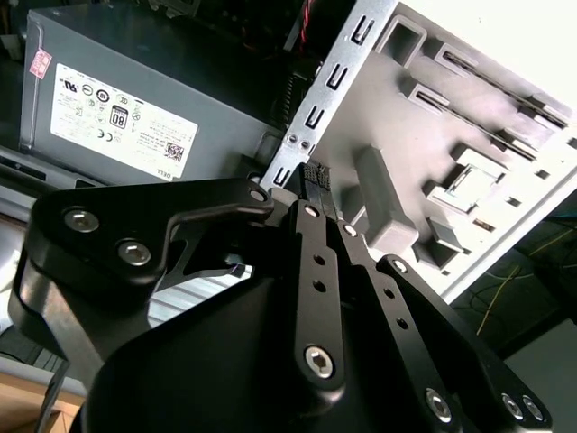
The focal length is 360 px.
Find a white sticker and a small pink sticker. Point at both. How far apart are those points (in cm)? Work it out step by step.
White sticker: at (96, 116), depth ≈ 19.9 cm
Small pink sticker: at (42, 59), depth ≈ 18.3 cm
Difference in the image plane ≈ 3.2 cm
Depth difference = 19.9 - 18.3 = 1.6 cm
Straight-line distance = √(difference in the image plane² + depth difference²) = √(3.2² + 1.6²) = 3.6 cm
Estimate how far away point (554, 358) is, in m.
1.628
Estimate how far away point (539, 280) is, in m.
1.418
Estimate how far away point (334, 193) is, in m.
0.396
